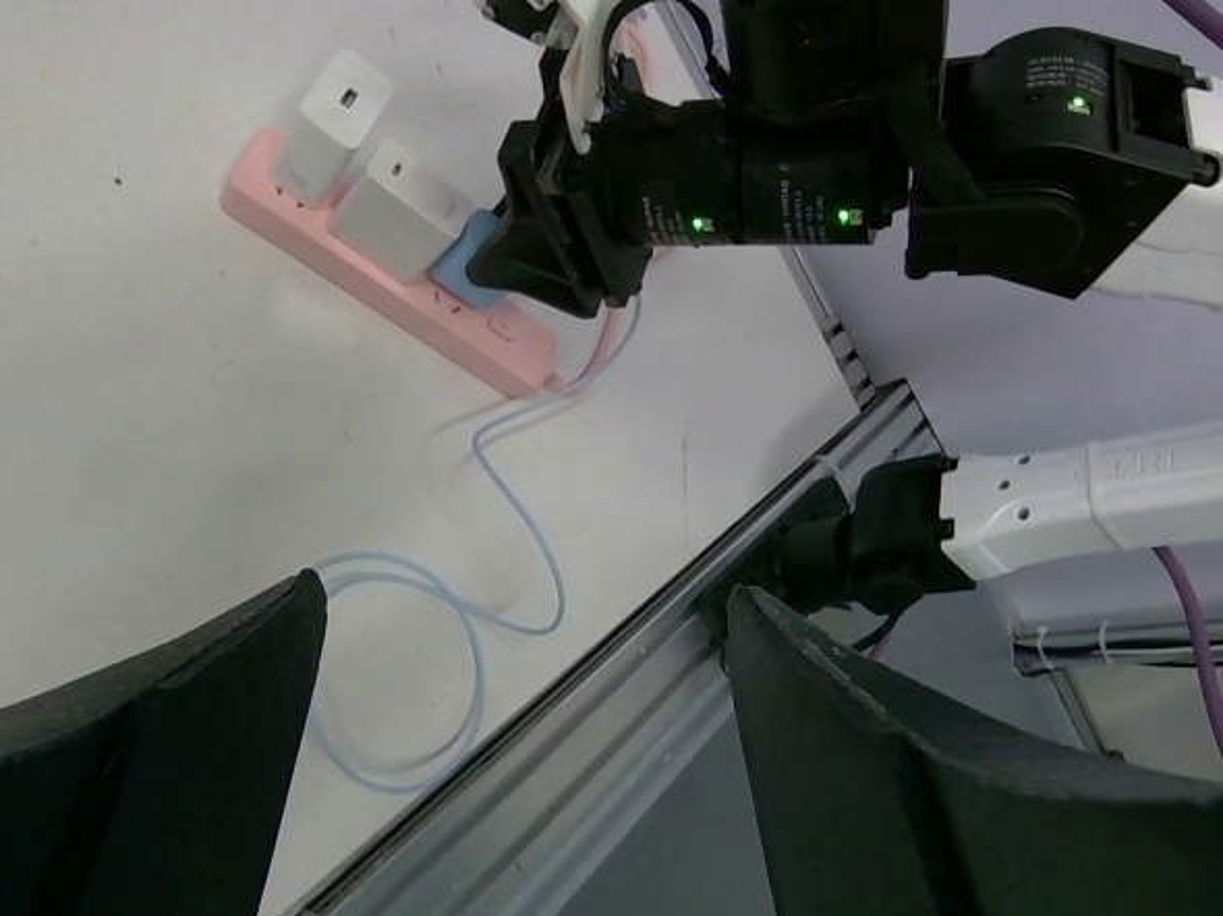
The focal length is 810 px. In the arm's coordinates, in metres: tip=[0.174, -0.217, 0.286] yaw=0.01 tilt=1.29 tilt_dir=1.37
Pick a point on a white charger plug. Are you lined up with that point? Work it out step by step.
White charger plug: at (345, 102)
Where the gripper would land, going straight down: (181, 703)
Offset right in the picture ≈ 0.012 m
Offset up in the picture ≈ 0.278 m
Picture right, in the arm's axes = (cos(yaw), sin(yaw)) = (cos(0.01), sin(0.01)) = (1.000, 0.010)
Picture up, in the arm's axes = (-sin(yaw), cos(yaw)) = (-0.010, 1.000)
Move = offset right · picture right + offset up · picture up = 0.012 · (1.000, 0.010) + 0.278 · (-0.010, 1.000) = (0.009, 0.278) m
Goal = tip + move = (0.174, -0.217) + (0.009, 0.278) = (0.183, 0.061) m
Length of the move = √(0.009² + 0.278²) = 0.278 m
Lined up (within 0.02 m)? 0.278 ≥ 0.02, so no
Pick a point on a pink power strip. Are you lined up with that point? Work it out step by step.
Pink power strip: at (502, 342)
Where the gripper would land, going straight down: (181, 703)
Offset right in the picture ≈ 0.138 m
Offset up in the picture ≈ 0.215 m
Picture right, in the arm's axes = (cos(yaw), sin(yaw)) = (cos(0.01), sin(0.01)) = (1.000, 0.010)
Picture up, in the arm's axes = (-sin(yaw), cos(yaw)) = (-0.010, 1.000)
Move = offset right · picture right + offset up · picture up = 0.138 · (1.000, 0.010) + 0.215 · (-0.010, 1.000) = (0.136, 0.216) m
Goal = tip + move = (0.174, -0.217) + (0.136, 0.216) = (0.310, -0.001) m
Length of the move = √(0.136² + 0.216²) = 0.255 m
Lined up (within 0.02 m)? 0.255 ≥ 0.02, so no
